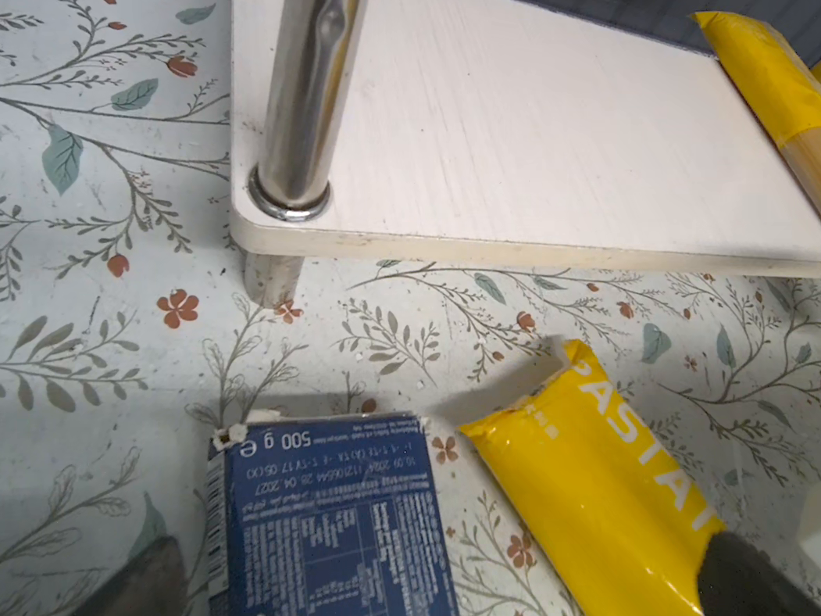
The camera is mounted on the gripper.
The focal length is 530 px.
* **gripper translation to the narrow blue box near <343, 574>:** Left by 3cm / down by 7cm / forward by 4cm
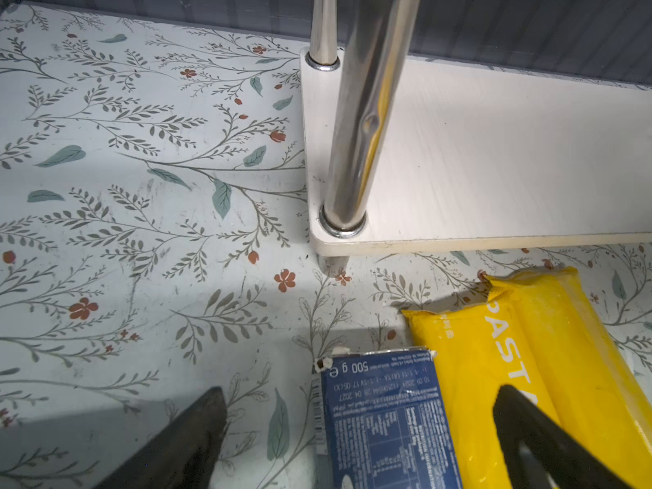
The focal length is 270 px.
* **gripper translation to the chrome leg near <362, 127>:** Right by 0cm / up by 8cm / forward by 5cm
